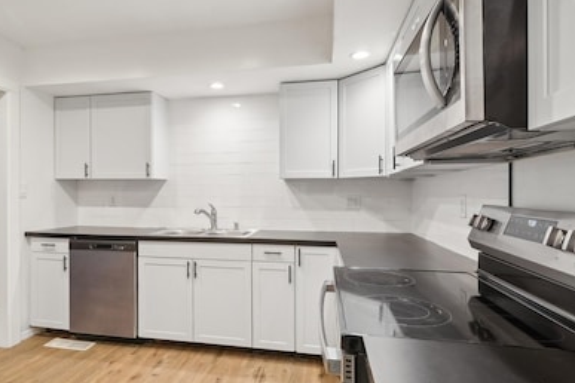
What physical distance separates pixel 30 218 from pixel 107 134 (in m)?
0.96

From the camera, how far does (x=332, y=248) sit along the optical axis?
260 centimetres

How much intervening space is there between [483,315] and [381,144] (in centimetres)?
167

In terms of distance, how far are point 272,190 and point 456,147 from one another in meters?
2.22

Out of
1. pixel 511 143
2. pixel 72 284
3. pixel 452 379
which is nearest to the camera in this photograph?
pixel 452 379

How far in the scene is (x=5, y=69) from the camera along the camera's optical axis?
2644mm

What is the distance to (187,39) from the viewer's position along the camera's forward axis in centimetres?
268

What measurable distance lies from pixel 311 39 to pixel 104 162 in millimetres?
2002

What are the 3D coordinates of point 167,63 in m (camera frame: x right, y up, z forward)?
(-0.94, 0.97, 2.69)

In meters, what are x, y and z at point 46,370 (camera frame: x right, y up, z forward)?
(-1.67, -1.23, 2.27)

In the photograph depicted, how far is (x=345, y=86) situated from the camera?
282 centimetres

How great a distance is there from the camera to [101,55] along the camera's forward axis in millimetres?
2757

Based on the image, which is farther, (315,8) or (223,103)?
(223,103)

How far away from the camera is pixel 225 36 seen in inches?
104

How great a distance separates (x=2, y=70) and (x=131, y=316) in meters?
2.17

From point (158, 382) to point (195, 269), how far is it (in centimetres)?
80

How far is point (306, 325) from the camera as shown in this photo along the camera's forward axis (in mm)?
2567

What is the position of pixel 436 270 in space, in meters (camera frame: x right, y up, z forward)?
(0.62, -0.34, 1.59)

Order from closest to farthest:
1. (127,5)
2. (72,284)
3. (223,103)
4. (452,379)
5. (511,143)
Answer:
(452,379) → (511,143) → (127,5) → (72,284) → (223,103)

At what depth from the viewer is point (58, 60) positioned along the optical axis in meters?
2.79

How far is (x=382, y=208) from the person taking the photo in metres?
3.08

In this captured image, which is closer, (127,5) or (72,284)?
(127,5)

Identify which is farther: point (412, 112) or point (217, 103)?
point (217, 103)
